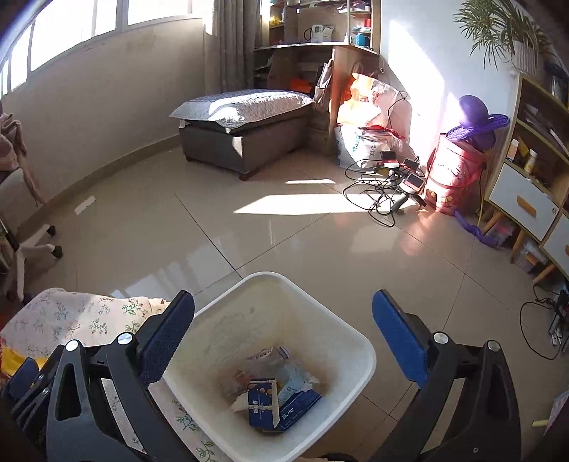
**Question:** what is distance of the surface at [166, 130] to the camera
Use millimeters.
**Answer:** 1360 millimeters

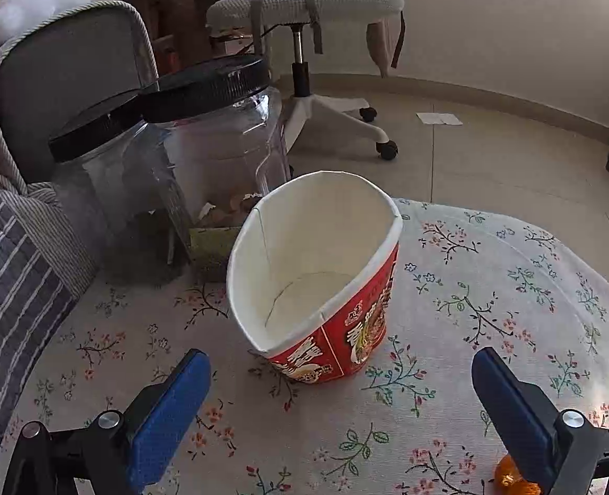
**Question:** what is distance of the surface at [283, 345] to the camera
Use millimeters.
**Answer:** 118 millimeters

